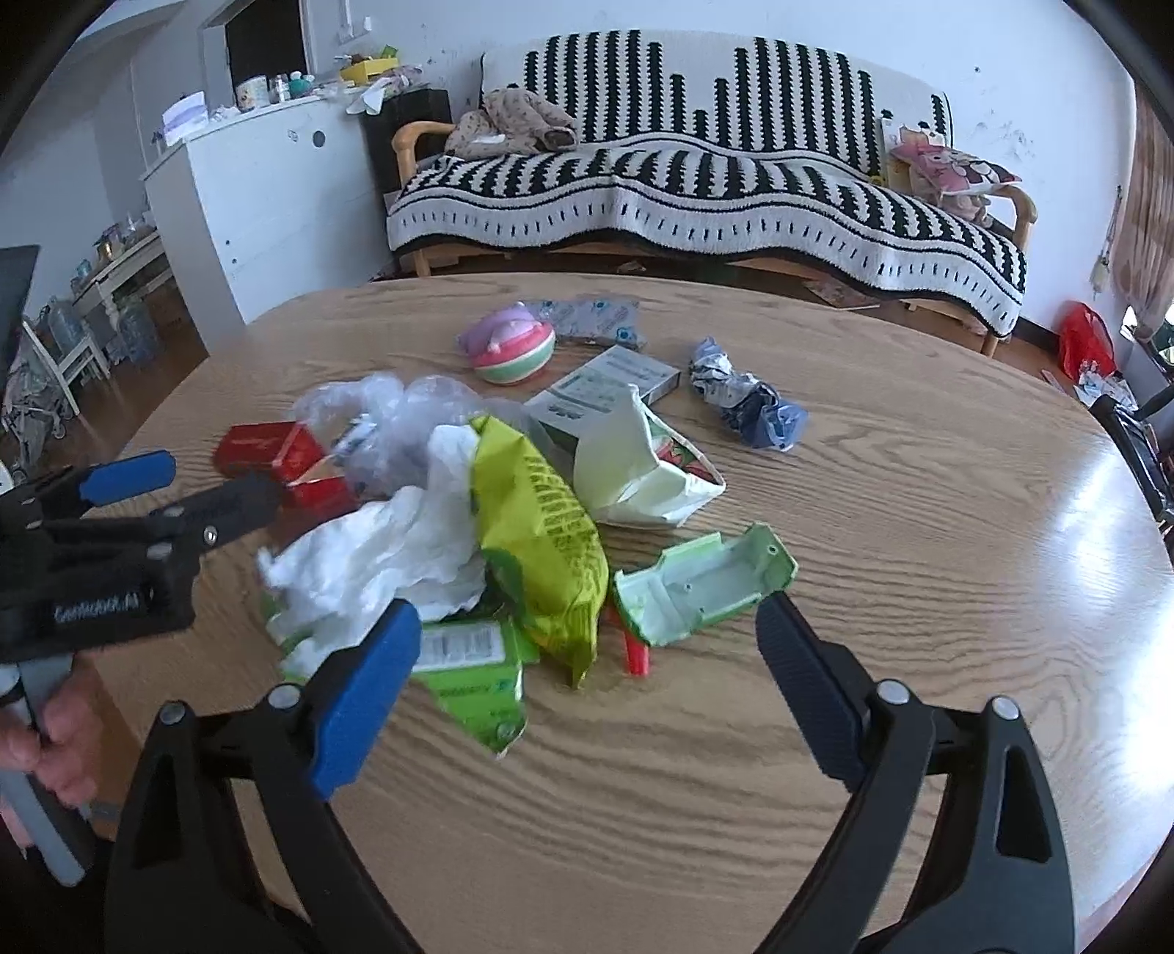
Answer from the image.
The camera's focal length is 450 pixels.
Q1. Hey, could you tell me where the blister pack sits relative to the gripper camera? Give me x, y, z in mm, with the axes defined as x right, y down, z forward.
A1. 5, -119, 319

Q2. How many mm is the red strip from the camera along each axis? The axes are x right, y down, z forward; give signed x, y, z.
A2. 18, 69, 171

Q3. The camera defines the axes x right, y down, z forward. What's the position of the flat green wrapper relative to it in mm?
A3. -41, 72, 152

